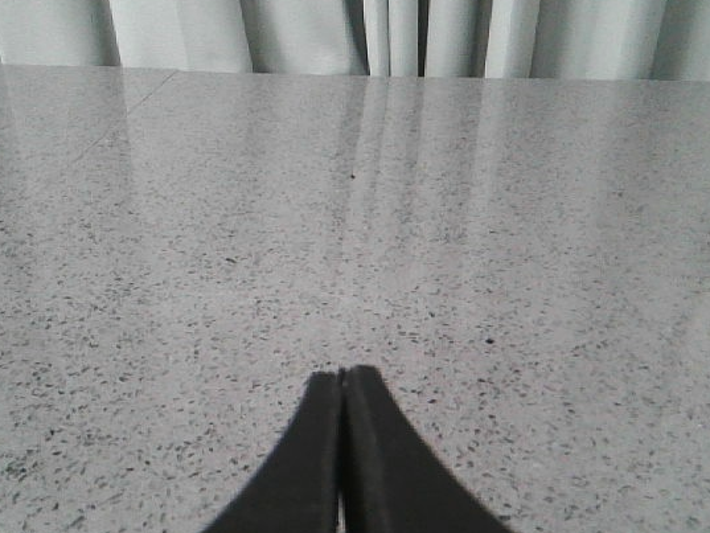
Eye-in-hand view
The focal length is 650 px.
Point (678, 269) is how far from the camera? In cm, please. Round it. 31 centimeters
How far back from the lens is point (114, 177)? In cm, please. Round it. 40 centimeters
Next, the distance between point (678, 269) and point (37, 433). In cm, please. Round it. 28 centimeters
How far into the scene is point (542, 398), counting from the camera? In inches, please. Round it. 9 inches
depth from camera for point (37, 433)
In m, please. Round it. 0.21 meters
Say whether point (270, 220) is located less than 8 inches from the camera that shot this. no
